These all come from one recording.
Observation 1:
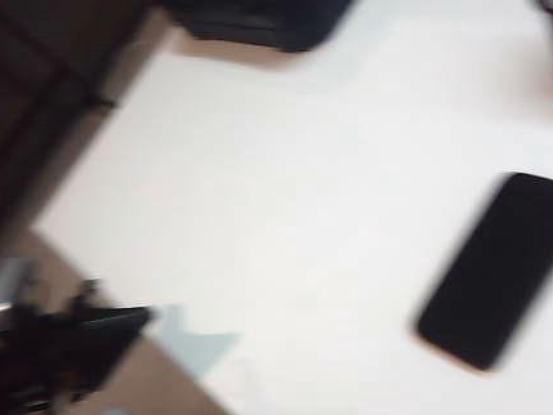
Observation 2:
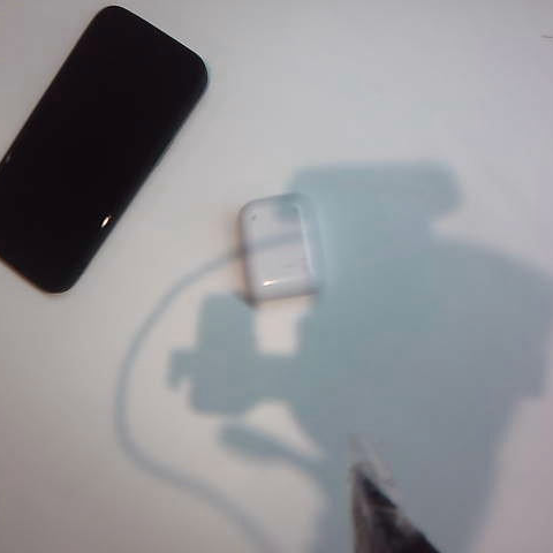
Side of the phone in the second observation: left.
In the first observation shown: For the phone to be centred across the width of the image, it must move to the left.
